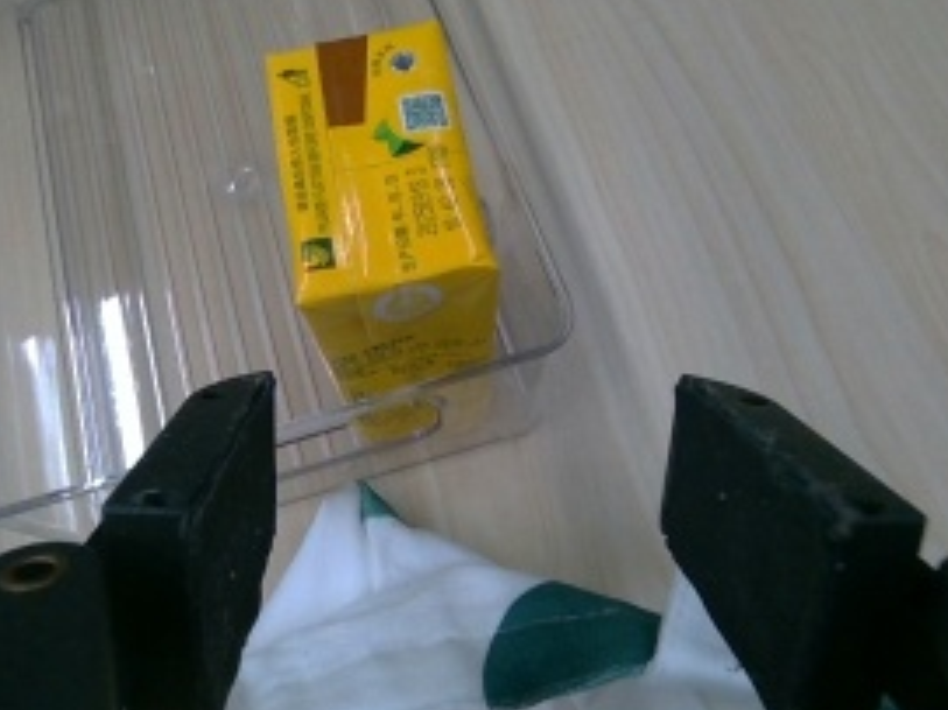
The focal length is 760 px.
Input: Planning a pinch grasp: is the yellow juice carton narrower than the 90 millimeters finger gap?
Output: yes
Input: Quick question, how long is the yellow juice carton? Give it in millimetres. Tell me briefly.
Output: Somewhere around 80 millimeters.
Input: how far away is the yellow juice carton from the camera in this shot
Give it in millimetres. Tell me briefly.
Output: Roughly 148 millimeters.
